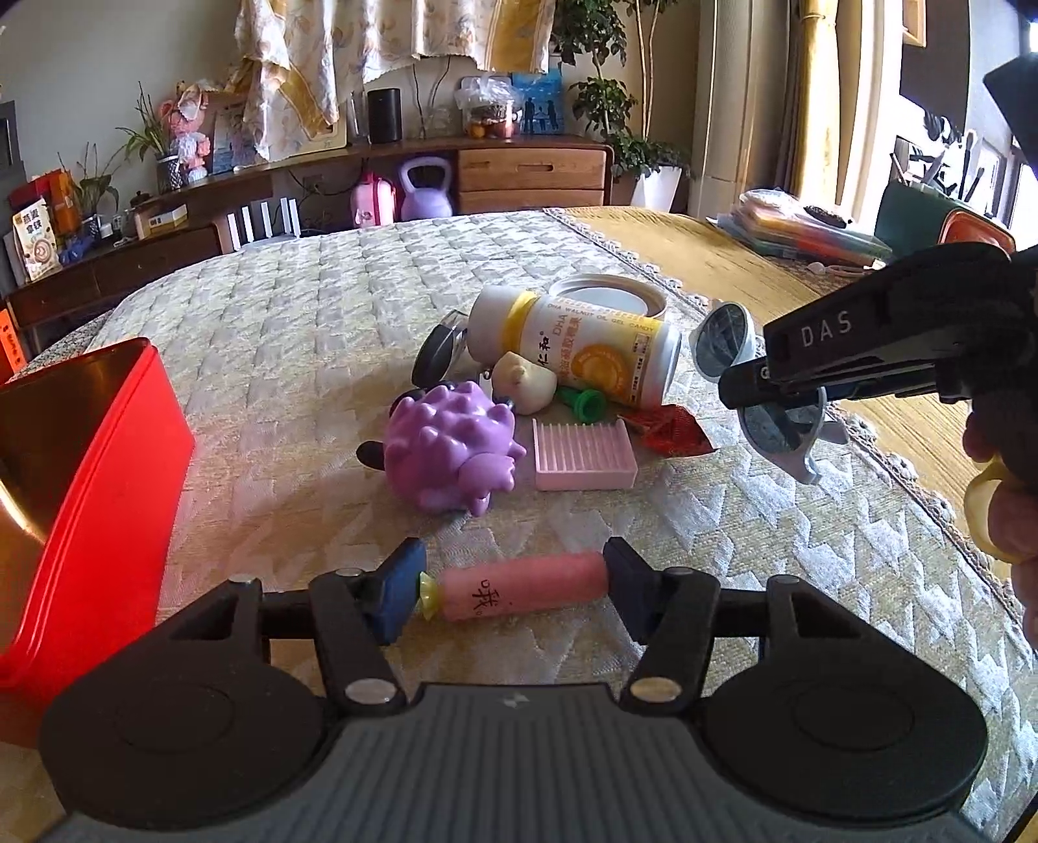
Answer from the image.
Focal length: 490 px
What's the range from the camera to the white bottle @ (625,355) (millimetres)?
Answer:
219 millimetres
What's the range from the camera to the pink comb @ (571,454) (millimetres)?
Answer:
211 millimetres
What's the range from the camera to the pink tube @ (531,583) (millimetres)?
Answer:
144 millimetres
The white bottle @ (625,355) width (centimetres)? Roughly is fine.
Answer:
4 centimetres
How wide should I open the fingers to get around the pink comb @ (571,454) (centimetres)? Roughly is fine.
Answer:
4 centimetres
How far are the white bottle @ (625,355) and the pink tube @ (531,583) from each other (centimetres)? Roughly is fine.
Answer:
12 centimetres
